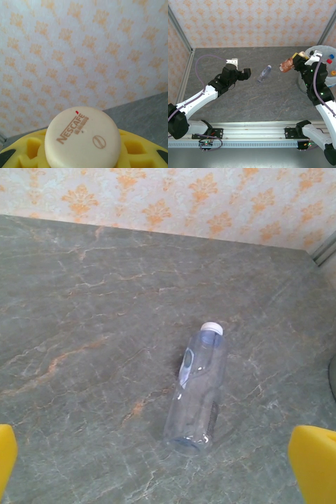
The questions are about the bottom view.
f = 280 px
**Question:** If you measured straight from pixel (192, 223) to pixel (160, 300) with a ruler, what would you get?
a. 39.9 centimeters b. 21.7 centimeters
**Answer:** b

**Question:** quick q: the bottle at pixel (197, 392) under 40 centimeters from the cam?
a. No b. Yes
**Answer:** b

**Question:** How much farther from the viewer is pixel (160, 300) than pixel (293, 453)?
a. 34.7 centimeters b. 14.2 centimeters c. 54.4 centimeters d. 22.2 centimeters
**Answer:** a

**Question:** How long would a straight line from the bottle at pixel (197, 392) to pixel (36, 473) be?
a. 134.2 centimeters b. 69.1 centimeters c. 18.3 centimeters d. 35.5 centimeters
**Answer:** c

